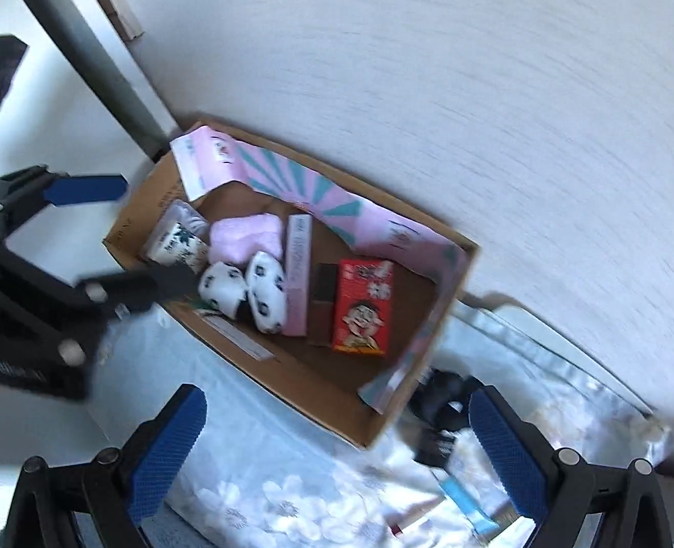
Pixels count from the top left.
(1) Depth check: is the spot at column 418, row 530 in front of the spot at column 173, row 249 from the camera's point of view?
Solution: yes
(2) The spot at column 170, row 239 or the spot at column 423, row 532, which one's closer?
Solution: spot at column 423, row 532
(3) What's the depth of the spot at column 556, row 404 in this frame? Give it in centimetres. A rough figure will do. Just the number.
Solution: 22
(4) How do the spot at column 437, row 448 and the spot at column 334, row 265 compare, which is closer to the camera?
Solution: spot at column 437, row 448
